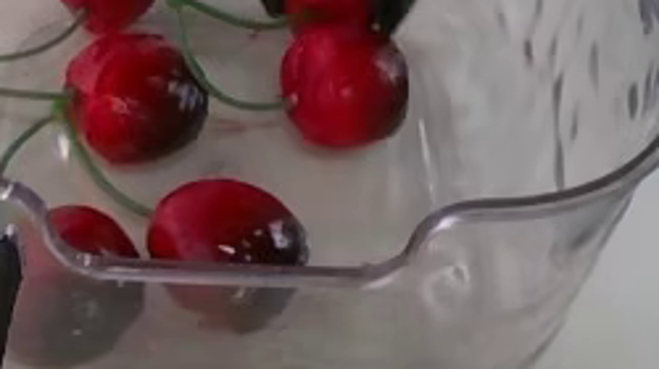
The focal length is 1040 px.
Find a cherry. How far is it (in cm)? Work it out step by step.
Position in the image: (343, 69)
Edges: (283, 86), (407, 86)
Size in the image = 407 − 283 = 124 px
Physical size ≈ 2.9 cm
Distance from the camera = focal length × physical size / size in the image = 1040 × 2.9 / 124 = 24.3 cm
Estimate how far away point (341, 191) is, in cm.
23.9
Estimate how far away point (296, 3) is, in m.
0.252
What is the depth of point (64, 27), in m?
0.263
